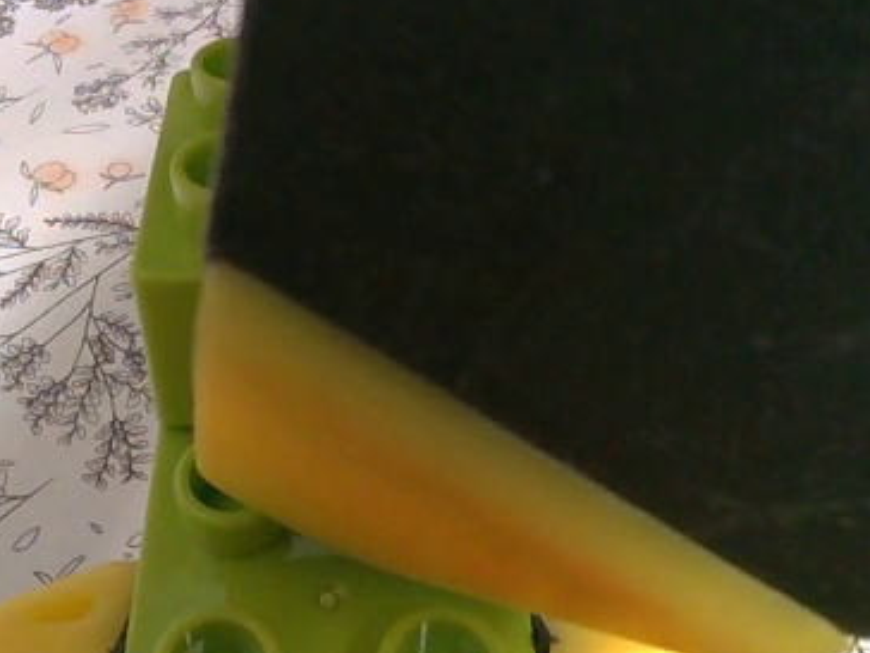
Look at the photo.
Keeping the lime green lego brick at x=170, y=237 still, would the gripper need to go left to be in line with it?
Yes.

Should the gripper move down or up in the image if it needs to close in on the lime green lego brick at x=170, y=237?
Up.

